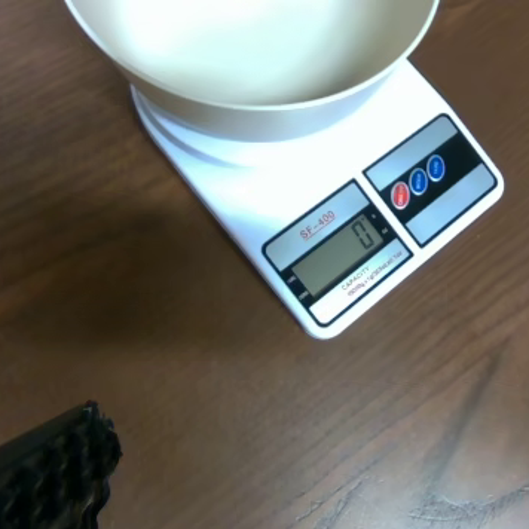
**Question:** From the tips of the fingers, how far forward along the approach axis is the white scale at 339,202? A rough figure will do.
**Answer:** 0.19 metres

